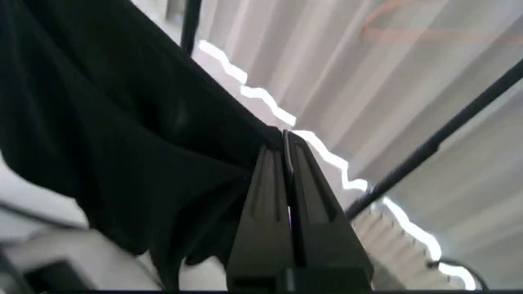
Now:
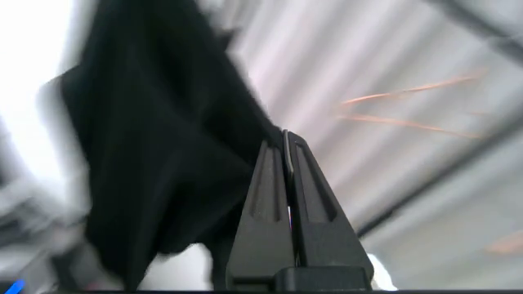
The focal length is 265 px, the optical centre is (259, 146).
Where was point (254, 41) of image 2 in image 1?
out of view
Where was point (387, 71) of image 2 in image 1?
out of view
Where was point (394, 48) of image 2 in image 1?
out of view
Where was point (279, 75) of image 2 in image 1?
[261, 27]
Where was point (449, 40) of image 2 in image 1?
out of view
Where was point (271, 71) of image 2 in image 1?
[252, 24]
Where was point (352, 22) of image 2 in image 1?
out of view
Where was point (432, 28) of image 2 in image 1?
out of view
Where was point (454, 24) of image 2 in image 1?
out of view
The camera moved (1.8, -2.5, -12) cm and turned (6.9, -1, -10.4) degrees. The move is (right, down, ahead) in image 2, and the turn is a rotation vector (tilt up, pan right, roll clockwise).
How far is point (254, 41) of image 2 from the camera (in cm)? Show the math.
Match in image 1: out of view, so can't triangulate
Estimated depth ≈ 175.3 cm
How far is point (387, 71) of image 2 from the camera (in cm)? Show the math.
Match in image 1: out of view, so can't triangulate
Estimated depth ≈ 122.2 cm
